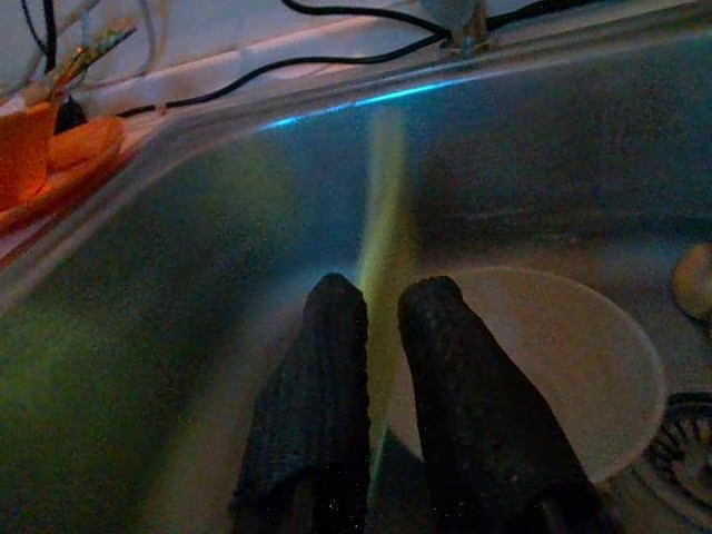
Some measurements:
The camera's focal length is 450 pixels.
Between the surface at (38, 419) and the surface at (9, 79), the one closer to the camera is the surface at (38, 419).
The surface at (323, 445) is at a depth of 2.3 in.
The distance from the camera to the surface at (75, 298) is 9.6 in.
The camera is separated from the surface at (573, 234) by 13.6 in.
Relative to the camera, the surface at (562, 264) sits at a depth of 13.7 in.
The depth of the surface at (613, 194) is 12.5 in.
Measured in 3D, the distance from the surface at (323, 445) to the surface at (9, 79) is 21.5 in.
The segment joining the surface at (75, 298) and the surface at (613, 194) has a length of 14.0 in.
